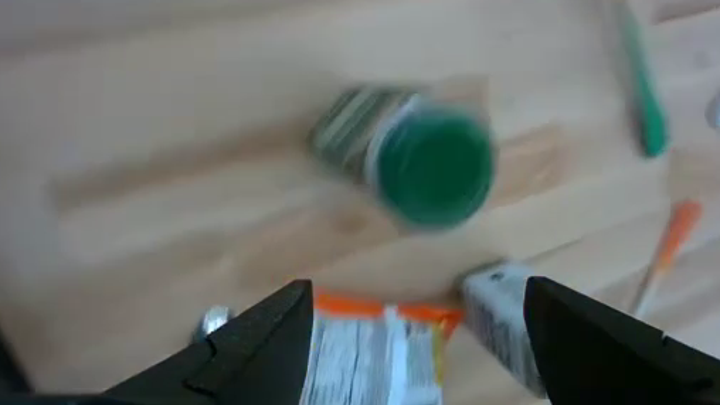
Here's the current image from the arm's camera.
Prompt: Given 40 millimetres, is the surface at [241, 340] nearer the camera than that?
Response: No.

Prompt: Can you tell how far the surface at [180, 276] is from the camera? I need it in millimetres. Number only.
Response: 248

Prompt: How far into the scene is the green-lidded jar, counting from the camera? I need it in millimetres. Number only.
Response: 156

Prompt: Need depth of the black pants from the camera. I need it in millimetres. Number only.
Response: Black pants not visible.

